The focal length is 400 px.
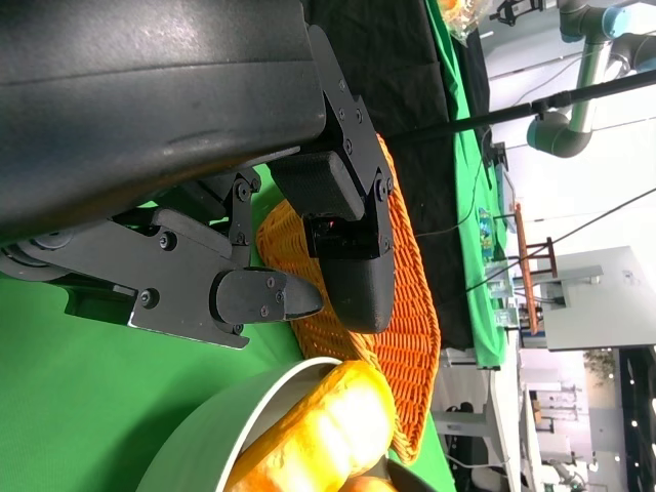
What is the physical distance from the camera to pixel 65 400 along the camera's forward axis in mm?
196

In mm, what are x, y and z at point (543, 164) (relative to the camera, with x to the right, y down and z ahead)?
(960, -379, 1831)

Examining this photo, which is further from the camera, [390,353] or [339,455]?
[390,353]

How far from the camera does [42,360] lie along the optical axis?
0.19 metres

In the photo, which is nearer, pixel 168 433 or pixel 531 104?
pixel 168 433

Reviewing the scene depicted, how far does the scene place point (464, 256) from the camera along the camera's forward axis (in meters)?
0.96

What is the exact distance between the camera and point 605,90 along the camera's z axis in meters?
0.71

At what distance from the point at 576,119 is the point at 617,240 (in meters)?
1.08

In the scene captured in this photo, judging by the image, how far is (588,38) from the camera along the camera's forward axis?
113.3 centimetres

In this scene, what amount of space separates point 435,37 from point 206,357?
75.6 cm

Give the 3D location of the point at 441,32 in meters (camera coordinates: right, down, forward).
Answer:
(0.212, -0.430, 0.796)

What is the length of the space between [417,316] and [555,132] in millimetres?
1151

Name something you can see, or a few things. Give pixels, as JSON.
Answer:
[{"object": "basket", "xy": [398, 311]}]

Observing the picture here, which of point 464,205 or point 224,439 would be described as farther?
point 464,205

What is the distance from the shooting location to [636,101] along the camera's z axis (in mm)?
1607

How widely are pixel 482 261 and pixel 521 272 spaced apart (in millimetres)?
267

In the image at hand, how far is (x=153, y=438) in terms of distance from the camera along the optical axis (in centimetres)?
23.4

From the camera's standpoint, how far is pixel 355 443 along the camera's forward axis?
0.22 metres
